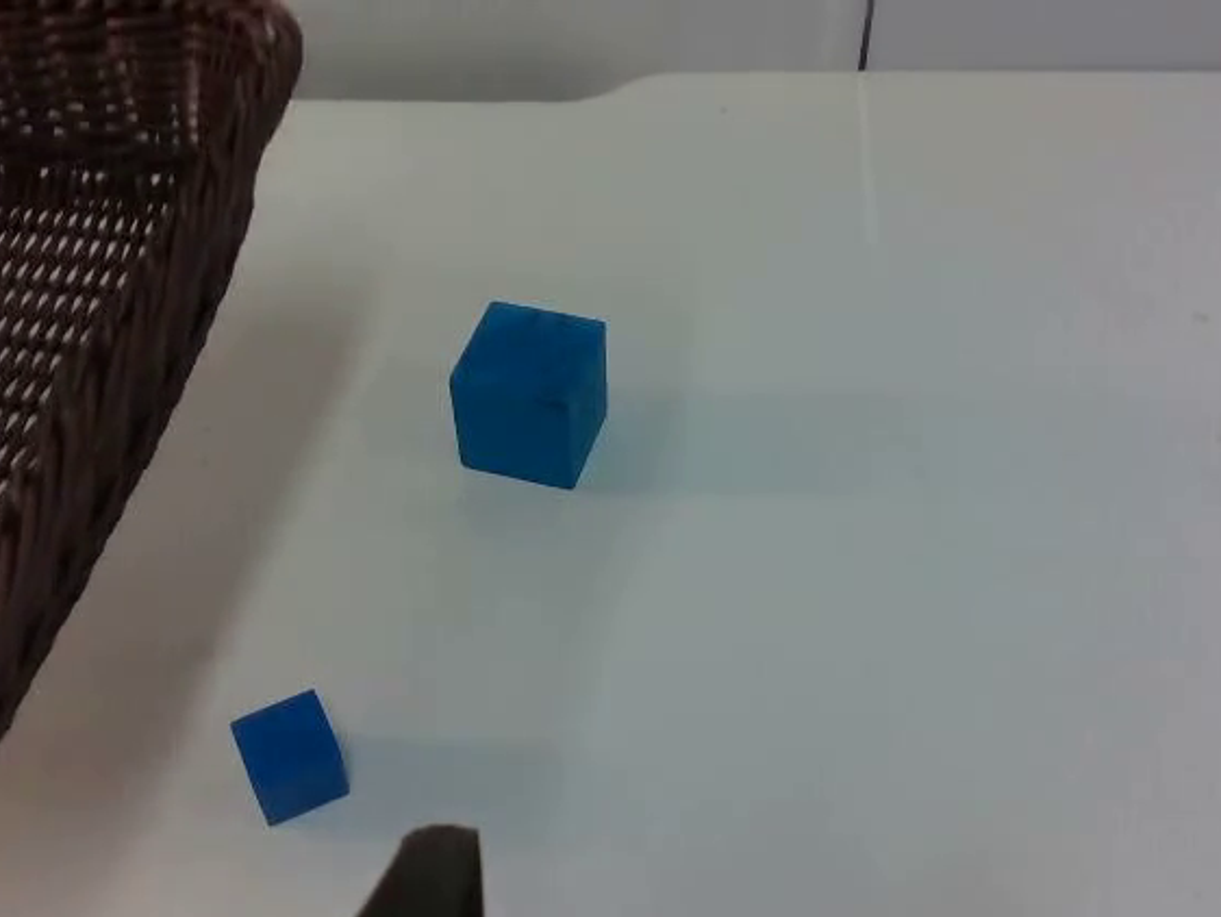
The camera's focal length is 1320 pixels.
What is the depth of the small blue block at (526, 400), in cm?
52.2
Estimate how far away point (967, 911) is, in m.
0.405
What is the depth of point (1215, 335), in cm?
56.9
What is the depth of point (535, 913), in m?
0.412
